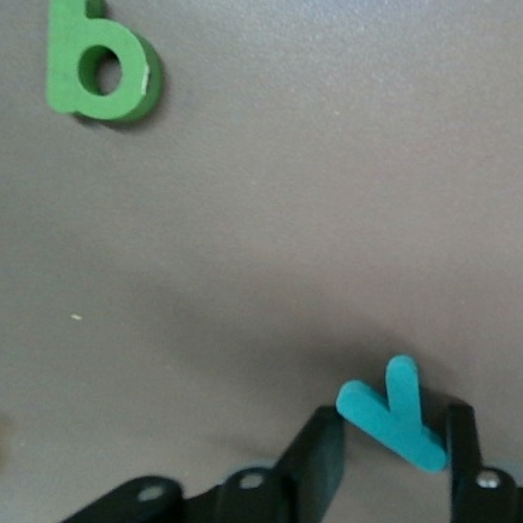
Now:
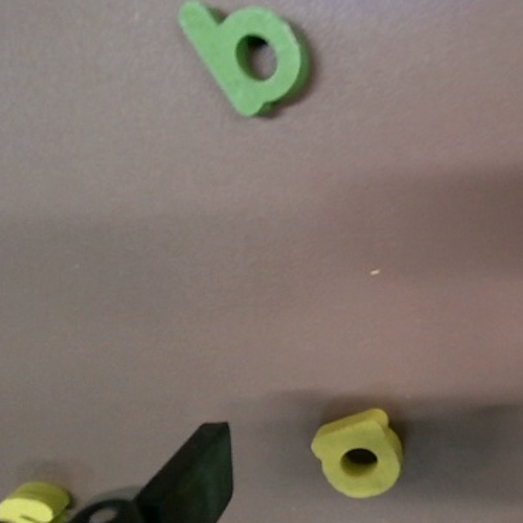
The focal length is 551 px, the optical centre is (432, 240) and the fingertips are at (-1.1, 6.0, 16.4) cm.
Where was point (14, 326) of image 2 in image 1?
out of view
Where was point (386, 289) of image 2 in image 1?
[75, 337]
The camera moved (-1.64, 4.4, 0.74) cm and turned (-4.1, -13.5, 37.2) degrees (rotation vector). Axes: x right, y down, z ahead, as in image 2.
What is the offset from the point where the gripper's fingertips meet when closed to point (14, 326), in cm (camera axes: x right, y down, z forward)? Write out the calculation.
In image 1: out of view, so can't triangulate
Depth by eye ≈ 17.4 cm
Right of the camera ≈ -13.4 cm
Down from the camera ≈ 2.8 cm
Offset = (right, down, depth) - fingertips = (-13.4, 2.8, 17.4) - (-1.1, 6.0, 16.4) = (-12.3, -3.2, 1.0) cm
Would the fingertips close on that exact spot? no
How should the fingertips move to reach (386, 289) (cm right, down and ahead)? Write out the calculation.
In image 1: (75, 337)
Lens distortion: small
Without the rotation = (75, 337) rotated by (4.1, 13.5, -37.2) degrees = (335, 428)
Disparity in y = 428 - 289 = 139 px
Pixels from centre = 428 - 240 = 188 px
Depth = (focal length * move down - pixels from centre * move ahead) / disparity = (551 * 4.4 - 188 * 0.74) / 139 = (2424.4 - 139.12) / 139 = 2285.28 / 139 = 16.4 cm
Right of the camera = (x - centre x) * depth / focal length = (386 - 432) * 16.4 / 551 = -1.4 cm
Down from the camera = (y - centre y) * depth / focal length = (289 - 240) * 16.4 / 551 = 1.5 cm
Offset = (right, down, depth) - fingertips = (-1.4, 1.5, 16.4) - (-1.1, 6.0, 16.4) = (-0.3, -4.5, 0.0) cm
Would the fingertips close on that exact spot? no
